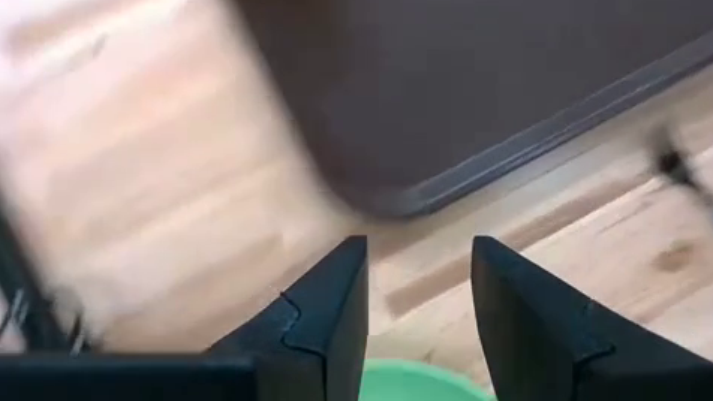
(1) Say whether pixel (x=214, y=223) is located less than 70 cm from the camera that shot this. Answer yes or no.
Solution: Yes
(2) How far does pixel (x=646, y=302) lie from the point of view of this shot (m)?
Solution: Around 0.379 m.
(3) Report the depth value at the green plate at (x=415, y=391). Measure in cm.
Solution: Approximately 35.4 cm.
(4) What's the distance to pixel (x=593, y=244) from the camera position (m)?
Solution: 0.380 m.
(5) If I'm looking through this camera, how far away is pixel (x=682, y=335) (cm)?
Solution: Close to 37.9 cm.
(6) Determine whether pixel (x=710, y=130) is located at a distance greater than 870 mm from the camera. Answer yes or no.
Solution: No
